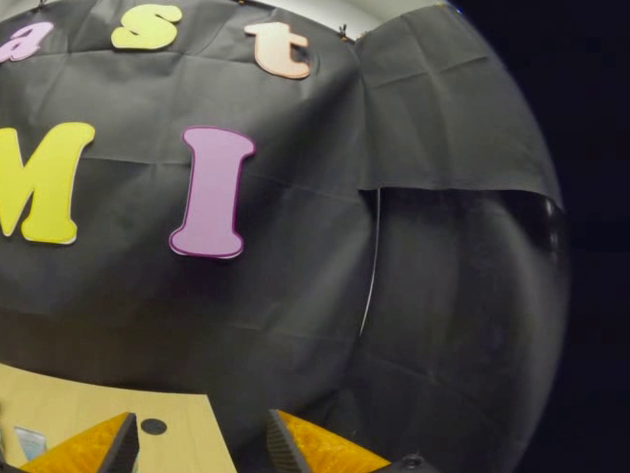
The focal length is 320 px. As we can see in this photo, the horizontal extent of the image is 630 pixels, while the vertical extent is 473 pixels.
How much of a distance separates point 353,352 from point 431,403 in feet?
1.027

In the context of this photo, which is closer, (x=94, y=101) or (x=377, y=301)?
(x=94, y=101)

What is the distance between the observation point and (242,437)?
70.3 cm

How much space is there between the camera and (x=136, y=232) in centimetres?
59.0

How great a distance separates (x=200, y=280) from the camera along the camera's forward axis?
66.2 cm

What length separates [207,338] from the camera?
0.667 metres

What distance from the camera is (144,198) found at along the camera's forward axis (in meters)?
0.600

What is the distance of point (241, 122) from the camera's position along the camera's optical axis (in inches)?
28.28

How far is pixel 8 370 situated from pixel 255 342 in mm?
665

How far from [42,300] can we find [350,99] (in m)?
1.076

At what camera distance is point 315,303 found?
2.658 ft

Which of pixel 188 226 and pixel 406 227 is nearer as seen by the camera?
pixel 188 226

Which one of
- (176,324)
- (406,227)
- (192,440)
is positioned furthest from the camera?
(406,227)

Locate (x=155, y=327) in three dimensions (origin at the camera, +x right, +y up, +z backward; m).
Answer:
(-0.351, -0.227, -0.610)

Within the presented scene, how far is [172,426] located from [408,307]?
66.5cm

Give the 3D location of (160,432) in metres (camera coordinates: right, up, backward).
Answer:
(-0.277, -0.435, -0.450)

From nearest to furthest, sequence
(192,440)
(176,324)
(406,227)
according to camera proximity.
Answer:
(192,440) → (176,324) → (406,227)

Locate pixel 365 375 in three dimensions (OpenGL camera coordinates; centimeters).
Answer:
(17.3, -42.7, -82.5)

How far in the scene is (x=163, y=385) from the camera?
60.9 centimetres

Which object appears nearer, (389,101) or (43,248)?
(43,248)

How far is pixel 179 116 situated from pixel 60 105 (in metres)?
0.307

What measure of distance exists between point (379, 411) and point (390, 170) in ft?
2.420

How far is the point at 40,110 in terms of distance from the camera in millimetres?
508
